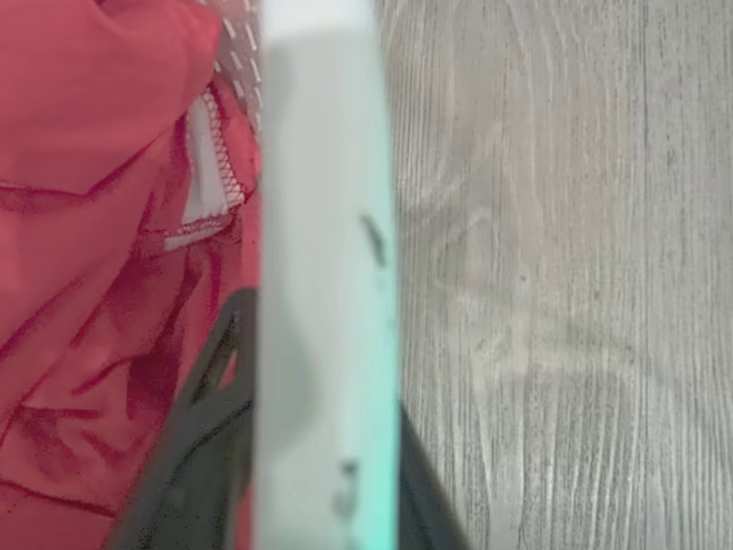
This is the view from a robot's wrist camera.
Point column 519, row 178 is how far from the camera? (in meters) Maybe 0.280 meters.
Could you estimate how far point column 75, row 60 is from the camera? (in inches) Roughly 4.4 inches.
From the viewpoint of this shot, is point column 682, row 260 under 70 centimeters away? yes
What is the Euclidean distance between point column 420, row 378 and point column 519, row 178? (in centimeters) The distance is about 9.4 centimeters.
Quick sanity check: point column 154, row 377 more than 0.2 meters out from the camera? no
